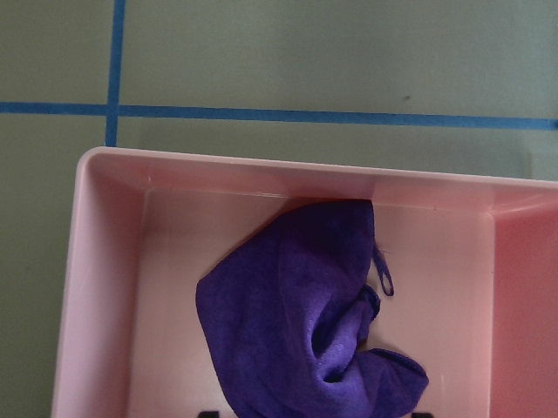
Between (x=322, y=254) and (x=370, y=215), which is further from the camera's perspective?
(x=370, y=215)

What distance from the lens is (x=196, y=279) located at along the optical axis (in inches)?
13.38

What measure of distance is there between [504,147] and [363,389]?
0.242 metres

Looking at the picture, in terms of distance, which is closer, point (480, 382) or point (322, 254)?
point (322, 254)

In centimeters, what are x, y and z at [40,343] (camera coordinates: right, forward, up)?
(-20.2, 34.0, -11.5)

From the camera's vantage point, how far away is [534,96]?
36.1 cm

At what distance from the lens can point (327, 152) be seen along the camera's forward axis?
1.163 ft

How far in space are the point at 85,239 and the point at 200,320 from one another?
0.119m

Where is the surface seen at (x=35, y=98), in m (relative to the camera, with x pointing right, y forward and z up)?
(-0.216, 0.354, 0.096)

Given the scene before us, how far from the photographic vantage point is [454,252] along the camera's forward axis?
34.5 cm

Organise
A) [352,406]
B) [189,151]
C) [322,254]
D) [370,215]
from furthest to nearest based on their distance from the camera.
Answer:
[189,151], [370,215], [322,254], [352,406]

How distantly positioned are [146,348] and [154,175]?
0.482ft

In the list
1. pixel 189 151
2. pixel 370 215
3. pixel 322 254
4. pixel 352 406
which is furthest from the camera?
pixel 189 151

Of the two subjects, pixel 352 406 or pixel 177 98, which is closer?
pixel 352 406

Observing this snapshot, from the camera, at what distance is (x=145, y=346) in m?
0.336

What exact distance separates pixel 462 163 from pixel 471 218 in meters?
0.049

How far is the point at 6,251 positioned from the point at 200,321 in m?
0.180

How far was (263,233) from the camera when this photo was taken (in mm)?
337

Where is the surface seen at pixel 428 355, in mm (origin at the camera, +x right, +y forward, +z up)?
(124, 338, -124)

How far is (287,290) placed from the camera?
0.284 metres

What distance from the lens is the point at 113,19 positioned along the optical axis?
36.1 cm

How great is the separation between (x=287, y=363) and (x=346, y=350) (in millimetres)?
52

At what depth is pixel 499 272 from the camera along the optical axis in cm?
33.8
